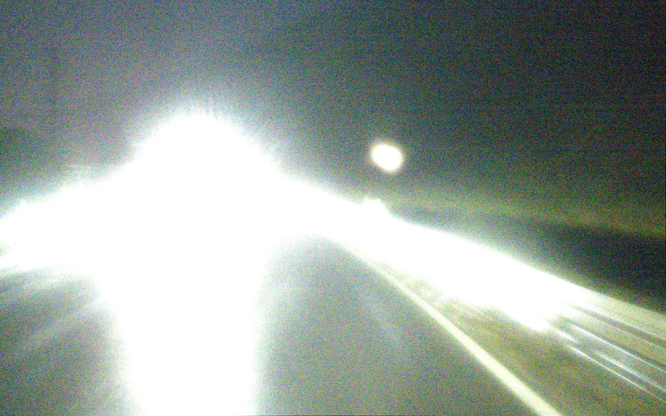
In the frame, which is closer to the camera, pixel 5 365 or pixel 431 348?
pixel 5 365

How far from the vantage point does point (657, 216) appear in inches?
738

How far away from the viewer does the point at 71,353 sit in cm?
1103

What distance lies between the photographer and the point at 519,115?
46.3 m

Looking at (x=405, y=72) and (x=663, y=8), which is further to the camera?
(x=663, y=8)

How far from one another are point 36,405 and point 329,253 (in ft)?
104

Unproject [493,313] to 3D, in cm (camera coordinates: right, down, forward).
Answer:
(187, 126, 1364)

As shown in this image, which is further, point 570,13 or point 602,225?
point 570,13

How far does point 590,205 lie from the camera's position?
23.4 meters

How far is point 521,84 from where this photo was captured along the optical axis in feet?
244

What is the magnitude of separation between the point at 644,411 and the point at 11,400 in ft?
14.6

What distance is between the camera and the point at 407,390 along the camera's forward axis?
9026 mm

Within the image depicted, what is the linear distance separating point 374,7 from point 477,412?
32416 millimetres

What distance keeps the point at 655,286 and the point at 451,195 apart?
2575 cm

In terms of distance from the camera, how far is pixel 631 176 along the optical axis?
24057 millimetres

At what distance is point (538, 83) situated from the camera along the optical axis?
68.7 metres

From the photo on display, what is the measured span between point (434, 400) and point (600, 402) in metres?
1.18

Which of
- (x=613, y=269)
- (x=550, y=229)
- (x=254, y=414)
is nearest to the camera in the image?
(x=254, y=414)

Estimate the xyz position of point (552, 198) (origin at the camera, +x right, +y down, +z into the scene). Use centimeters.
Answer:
(522, -13, 2800)

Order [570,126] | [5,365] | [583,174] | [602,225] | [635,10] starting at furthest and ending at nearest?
1. [635,10]
2. [570,126]
3. [583,174]
4. [602,225]
5. [5,365]

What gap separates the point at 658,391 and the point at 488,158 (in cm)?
3800

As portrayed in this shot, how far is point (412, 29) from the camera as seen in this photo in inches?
1560

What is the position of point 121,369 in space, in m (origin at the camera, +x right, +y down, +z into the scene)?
(-1.81, 1.42, 10.27)
